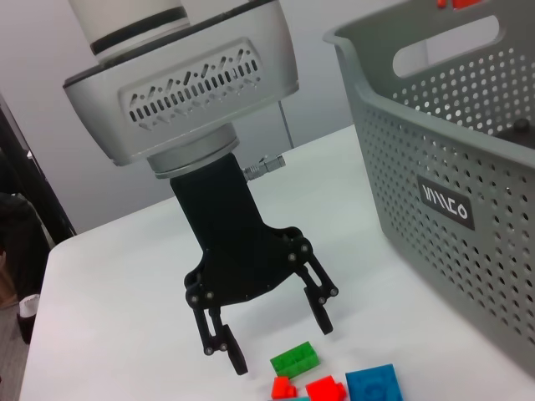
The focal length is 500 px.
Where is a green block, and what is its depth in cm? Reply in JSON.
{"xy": [294, 360], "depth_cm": 35.8}
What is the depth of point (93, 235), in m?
0.665
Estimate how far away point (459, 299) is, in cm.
34.2
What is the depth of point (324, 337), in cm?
38.0
